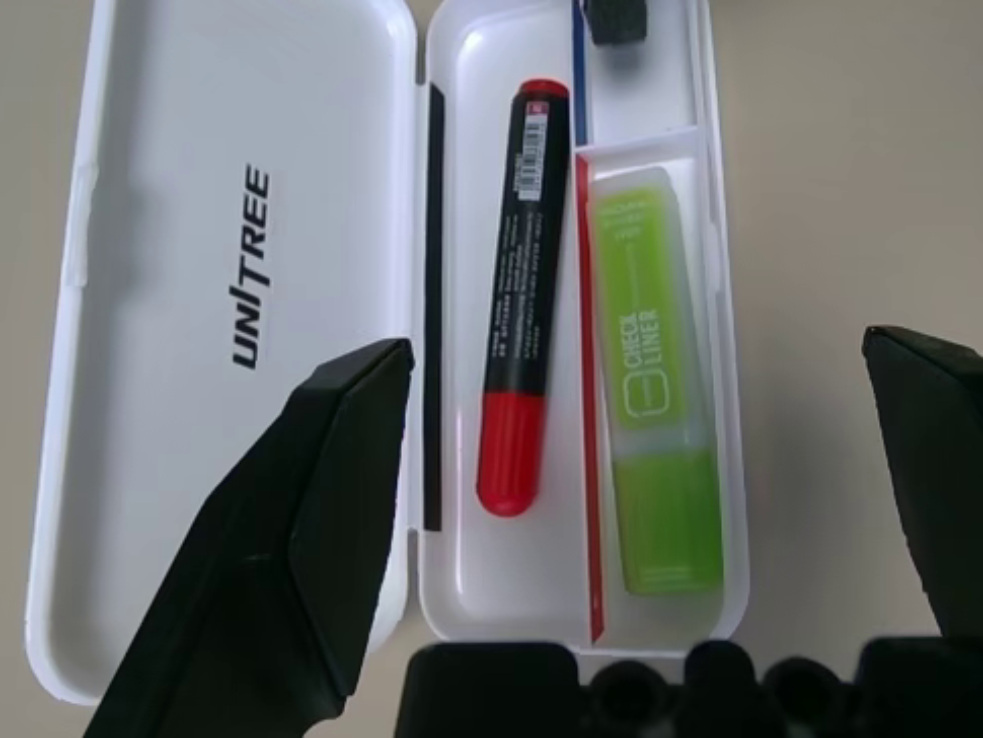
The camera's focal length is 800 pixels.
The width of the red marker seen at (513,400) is 1.6 cm.
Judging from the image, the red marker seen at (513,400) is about 12.6 cm long.
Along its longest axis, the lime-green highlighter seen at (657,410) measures 11.6 cm.
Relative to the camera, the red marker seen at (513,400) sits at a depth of 21.8 cm.
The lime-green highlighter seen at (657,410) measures 2.6 cm across.
